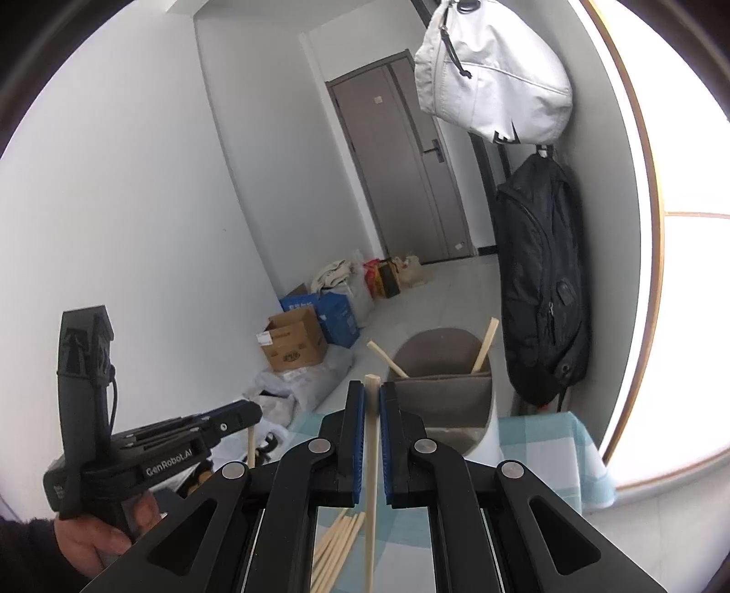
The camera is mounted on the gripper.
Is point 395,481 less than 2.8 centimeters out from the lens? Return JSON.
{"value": false}
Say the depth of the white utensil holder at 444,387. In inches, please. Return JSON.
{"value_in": 10}
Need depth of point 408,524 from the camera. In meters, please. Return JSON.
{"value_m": 0.25}
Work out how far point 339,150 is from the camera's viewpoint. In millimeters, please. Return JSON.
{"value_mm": 2158}
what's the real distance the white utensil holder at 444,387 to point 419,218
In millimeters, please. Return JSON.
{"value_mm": 2280}
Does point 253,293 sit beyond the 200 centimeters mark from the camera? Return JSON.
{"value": false}
